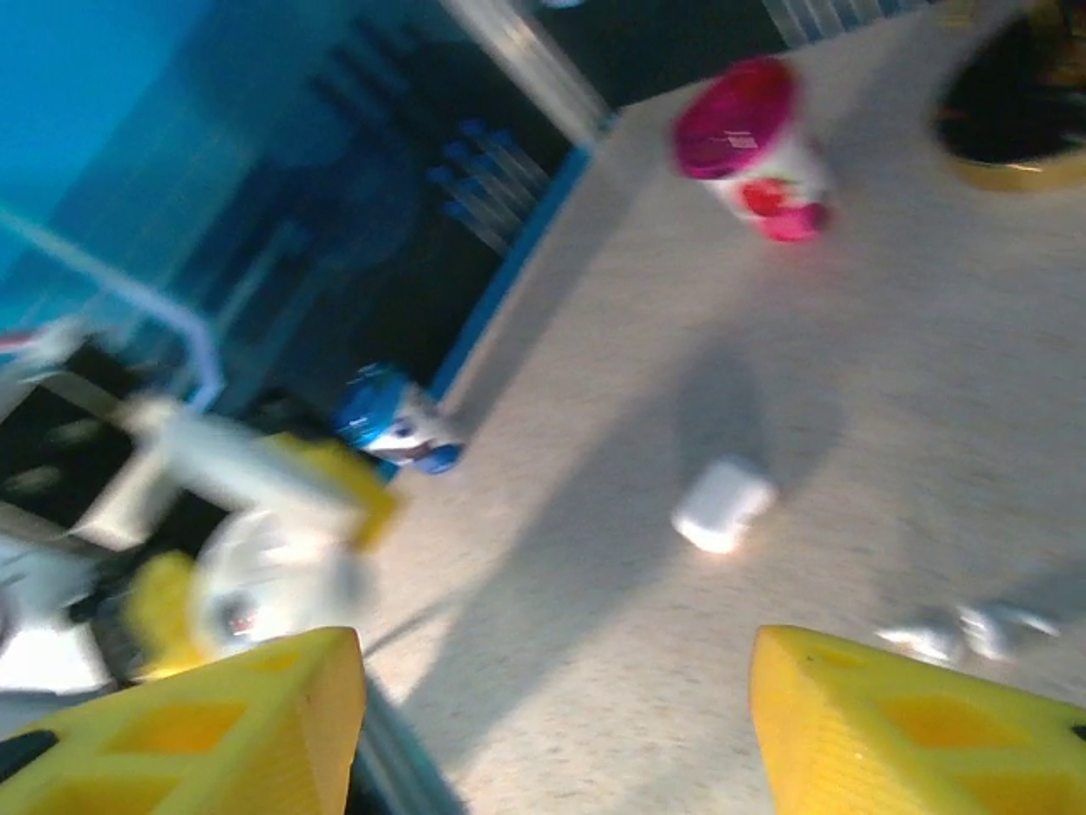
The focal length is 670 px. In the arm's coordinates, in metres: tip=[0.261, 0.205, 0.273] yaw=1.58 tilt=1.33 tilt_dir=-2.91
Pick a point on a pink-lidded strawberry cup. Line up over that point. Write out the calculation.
Pink-lidded strawberry cup: at (740, 143)
Going straight down, the gripper lands: below the picture
Error right in the picture ~ 0.032 m
Error up in the picture ~ 0.385 m
Picture right, in the arm's axes = (cos(yaw), sin(yaw)) = (cos(1.58), sin(1.58)) = (-0.009, 1.000)
Picture up, in the arm's axes = (-sin(yaw), cos(yaw)) = (-1.000, -0.009)
Move = error right * picture right + error up * picture up = 0.032 * (-0.009, 1.000) + 0.385 * (-1.000, -0.009) = (-0.385, 0.029) m
Target = tip + move = (0.261, 0.205) + (-0.385, 0.029) = (-0.124, 0.234) m
Distance to move = sqrt((-0.385)**2 + 0.029**2) = 0.386 m
Lined up before the move (within 0.02 m)? 0.386 >= 0.02, so no
